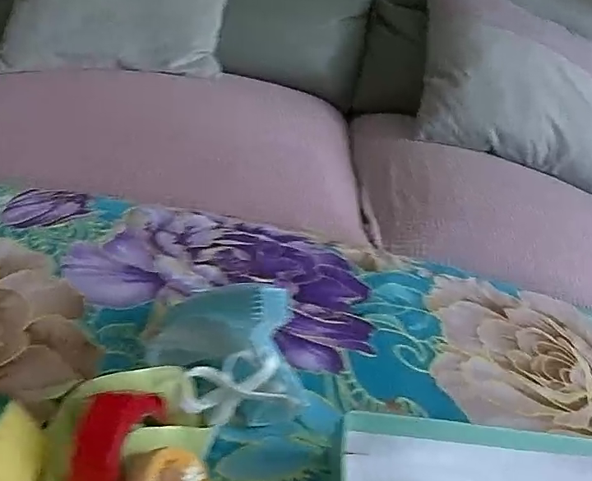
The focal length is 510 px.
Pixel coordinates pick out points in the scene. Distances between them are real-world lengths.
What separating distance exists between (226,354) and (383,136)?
634 millimetres

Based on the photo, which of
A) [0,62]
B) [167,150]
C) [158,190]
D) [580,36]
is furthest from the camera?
[580,36]

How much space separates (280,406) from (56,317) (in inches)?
5.60

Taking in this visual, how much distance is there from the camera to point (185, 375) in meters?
0.204

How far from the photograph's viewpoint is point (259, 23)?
87.9cm

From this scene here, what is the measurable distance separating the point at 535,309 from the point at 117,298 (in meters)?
0.328

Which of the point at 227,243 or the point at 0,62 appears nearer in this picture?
the point at 227,243

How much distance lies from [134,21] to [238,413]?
0.732 m

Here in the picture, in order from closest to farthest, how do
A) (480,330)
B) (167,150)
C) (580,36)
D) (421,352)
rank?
(421,352) → (480,330) → (167,150) → (580,36)

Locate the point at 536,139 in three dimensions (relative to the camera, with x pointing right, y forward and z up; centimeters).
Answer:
(37.9, 74.0, 18.3)

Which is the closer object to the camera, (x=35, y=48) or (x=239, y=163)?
(x=239, y=163)

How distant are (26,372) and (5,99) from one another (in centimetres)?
51.8

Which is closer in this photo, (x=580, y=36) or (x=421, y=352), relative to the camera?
(x=421, y=352)

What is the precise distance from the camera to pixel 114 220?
0.365 metres

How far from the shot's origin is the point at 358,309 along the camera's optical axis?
330 millimetres

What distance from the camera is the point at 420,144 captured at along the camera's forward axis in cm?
73.0

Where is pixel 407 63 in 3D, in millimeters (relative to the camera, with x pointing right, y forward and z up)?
(209, 913, 347)

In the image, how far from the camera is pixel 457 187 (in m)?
0.603

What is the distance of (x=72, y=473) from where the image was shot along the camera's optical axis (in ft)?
0.473

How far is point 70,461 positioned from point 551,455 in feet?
0.768

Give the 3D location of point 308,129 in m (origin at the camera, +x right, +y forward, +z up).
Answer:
(0.018, 0.686, 0.154)

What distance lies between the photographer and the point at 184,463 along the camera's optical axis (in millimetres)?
167

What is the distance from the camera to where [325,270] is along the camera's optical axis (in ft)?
1.190
